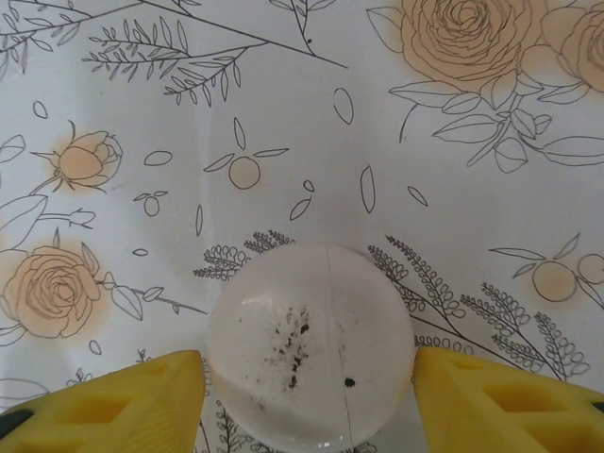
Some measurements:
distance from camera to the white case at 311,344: 0.080 metres
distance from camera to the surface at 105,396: 0.071 metres
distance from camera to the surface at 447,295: 0.100 metres
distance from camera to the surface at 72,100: 0.109 metres
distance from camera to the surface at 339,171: 0.103 metres
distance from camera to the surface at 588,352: 0.097 metres
